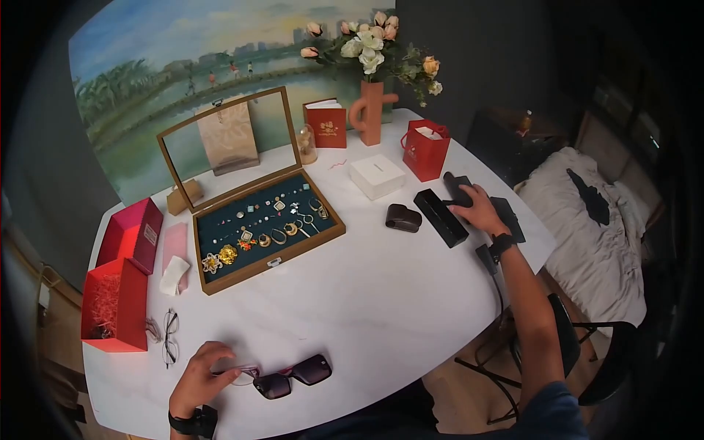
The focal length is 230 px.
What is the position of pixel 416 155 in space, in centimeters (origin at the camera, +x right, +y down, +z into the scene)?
(19.7, -17.4, 59.0)

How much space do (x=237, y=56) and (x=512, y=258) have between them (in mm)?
854

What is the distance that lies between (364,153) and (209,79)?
551 mm

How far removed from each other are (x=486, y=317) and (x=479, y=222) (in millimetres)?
207

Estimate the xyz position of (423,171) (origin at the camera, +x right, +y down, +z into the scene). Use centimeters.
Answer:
(22.1, -13.2, 61.0)

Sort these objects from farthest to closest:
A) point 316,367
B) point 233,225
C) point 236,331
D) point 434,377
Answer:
point 434,377 → point 233,225 → point 236,331 → point 316,367

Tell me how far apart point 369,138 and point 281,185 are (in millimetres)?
332

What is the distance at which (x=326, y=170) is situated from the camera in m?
0.657

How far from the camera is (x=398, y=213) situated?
499 mm

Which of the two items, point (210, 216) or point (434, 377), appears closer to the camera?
point (210, 216)

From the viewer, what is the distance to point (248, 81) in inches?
21.70

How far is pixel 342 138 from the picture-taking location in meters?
0.699

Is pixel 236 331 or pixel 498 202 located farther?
pixel 498 202

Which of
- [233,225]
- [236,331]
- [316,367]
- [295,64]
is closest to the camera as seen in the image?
[316,367]

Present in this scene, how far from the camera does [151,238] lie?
1.518 feet

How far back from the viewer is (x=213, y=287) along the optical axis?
0.406 meters

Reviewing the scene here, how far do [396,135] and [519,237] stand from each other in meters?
0.549

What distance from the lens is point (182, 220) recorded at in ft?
1.747

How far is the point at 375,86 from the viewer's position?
59.2 centimetres

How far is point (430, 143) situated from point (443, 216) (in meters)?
0.196

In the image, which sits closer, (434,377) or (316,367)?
(316,367)

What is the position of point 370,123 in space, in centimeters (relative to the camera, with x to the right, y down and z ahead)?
(8.0, -30.3, 67.9)

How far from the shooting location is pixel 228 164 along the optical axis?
2.144 ft
